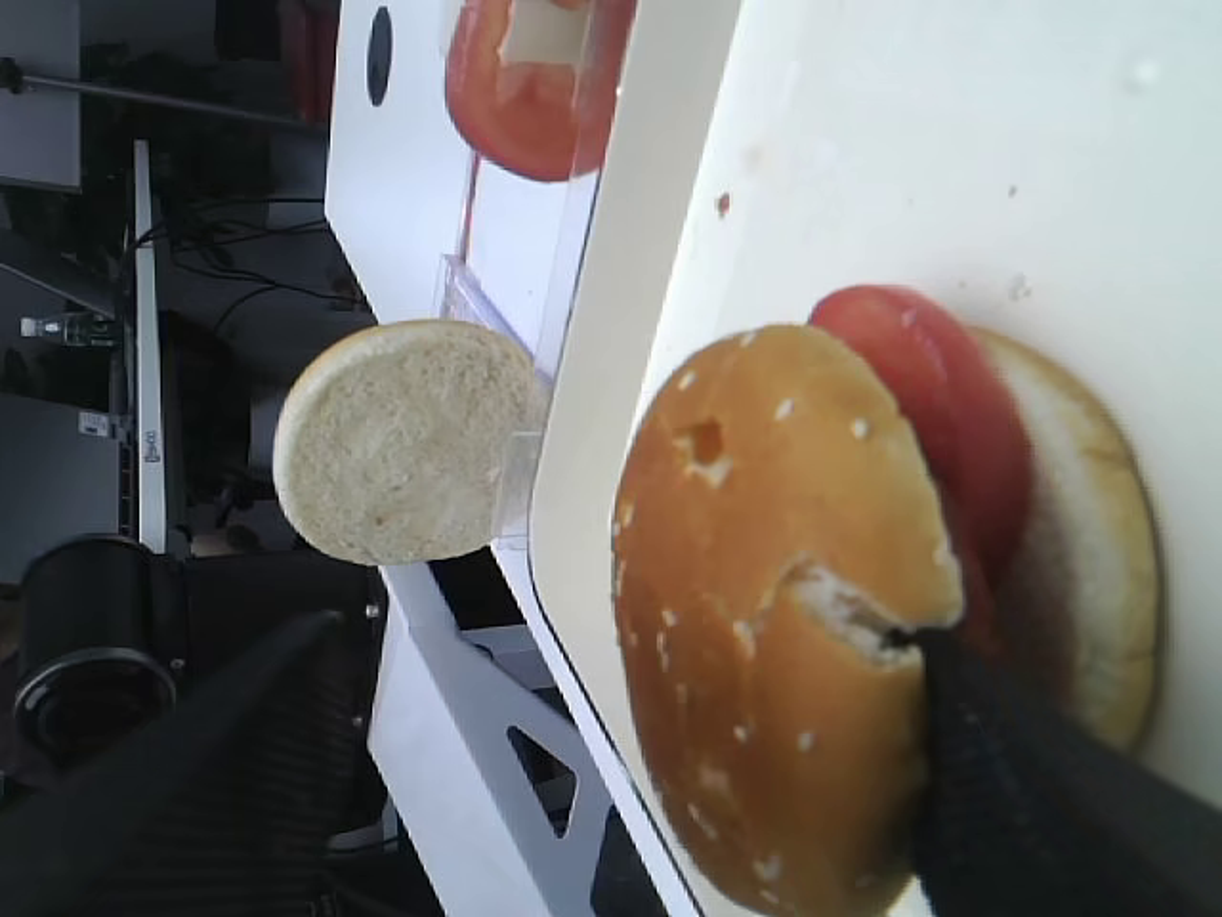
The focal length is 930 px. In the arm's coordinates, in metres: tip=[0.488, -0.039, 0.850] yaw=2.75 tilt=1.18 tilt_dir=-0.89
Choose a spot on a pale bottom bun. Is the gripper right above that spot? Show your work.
Pale bottom bun: at (1089, 554)
Spot straight below the gripper: (674, 682)
Error right in the picture ≈ 0.018 m
Error up in the picture ≈ 0.016 m
Picture right, in the arm's axes = (cos(yaw), sin(yaw)) = (cos(2.75), sin(2.75)) = (-0.924, 0.382)
Picture up, in the arm's axes = (-sin(yaw), cos(yaw)) = (-0.382, -0.924)
Move = error right × picture right + error up × picture up = 0.018 × (-0.924, 0.382) + 0.016 × (-0.382, -0.924) = (-0.023, -0.008) m
Goal = tip + move = (0.488, -0.039) + (-0.023, -0.008) = (0.465, -0.047) m
Distance to move = √((-0.023)² + (-0.008)²) = 0.024 m
Lined up (within 0.02 m)? 0.024 ≥ 0.02, so no
